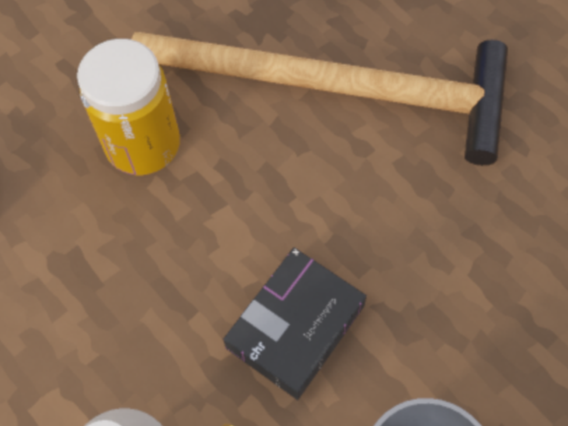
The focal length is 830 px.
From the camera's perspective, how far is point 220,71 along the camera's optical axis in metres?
0.717

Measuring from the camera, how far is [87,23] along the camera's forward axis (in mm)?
755

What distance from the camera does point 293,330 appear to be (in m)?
0.605

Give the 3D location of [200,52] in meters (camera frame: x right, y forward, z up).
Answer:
(-0.071, 0.711, 0.138)

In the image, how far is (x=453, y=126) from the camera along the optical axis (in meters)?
0.706

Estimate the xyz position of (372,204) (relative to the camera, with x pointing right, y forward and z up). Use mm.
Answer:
(72, 677, 7)

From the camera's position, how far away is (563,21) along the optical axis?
750 mm

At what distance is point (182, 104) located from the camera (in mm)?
719

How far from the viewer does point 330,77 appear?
27.58 inches

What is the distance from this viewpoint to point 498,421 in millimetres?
605

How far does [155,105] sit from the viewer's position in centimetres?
61.1

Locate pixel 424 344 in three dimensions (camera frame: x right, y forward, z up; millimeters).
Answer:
(106, 629, -99)
